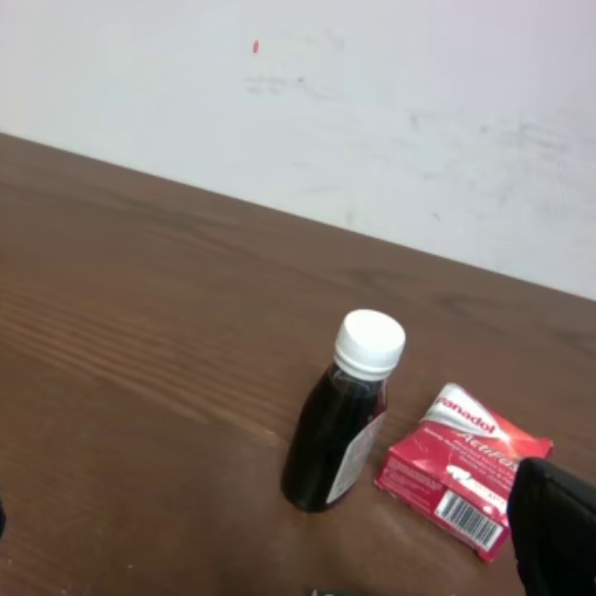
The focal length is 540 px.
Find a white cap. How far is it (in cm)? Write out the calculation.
Pixel: (368, 346)
Endpoints: (358, 378), (379, 313)
Span in pixels = sqrt((379 - 358)**2 + (378 - 313)**2) = 68 px
True span ~ 3.2 cm
Depth = focal length * true span / span in pixels = 540 * 3.2 / 68 = 25.4 cm
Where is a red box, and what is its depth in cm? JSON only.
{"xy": [449, 469], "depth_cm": 28.6}
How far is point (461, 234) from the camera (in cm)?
57.7
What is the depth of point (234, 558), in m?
0.26
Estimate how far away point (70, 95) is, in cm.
63.5
